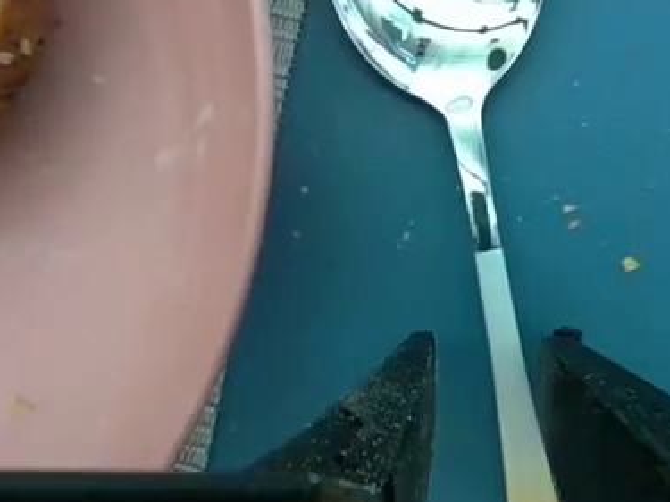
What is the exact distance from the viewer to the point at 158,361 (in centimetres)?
9.8

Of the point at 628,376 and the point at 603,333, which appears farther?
the point at 603,333

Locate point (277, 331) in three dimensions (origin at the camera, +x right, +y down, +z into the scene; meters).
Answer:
(-0.011, 0.016, 0.118)

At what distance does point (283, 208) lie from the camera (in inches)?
4.61

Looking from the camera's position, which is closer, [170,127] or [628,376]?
[628,376]

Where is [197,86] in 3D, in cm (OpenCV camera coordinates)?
(-2.2, -2.6, 9.7)

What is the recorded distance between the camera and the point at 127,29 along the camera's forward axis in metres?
0.103

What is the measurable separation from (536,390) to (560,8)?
0.077 m

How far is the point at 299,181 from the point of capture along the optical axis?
0.382 feet

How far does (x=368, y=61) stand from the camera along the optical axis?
107mm

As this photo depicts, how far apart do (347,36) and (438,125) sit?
25 mm

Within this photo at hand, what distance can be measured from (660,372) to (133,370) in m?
0.099

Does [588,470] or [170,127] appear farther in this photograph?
[170,127]

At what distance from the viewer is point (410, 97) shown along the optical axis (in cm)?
11.2

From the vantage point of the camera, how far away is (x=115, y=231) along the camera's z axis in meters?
0.106

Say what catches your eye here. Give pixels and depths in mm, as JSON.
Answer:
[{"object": "pink plate", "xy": [70, 286], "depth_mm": 109}, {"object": "spoon", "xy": [461, 90], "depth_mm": 106}]

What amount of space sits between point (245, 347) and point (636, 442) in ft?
0.255

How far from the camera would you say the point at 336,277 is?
0.116 m
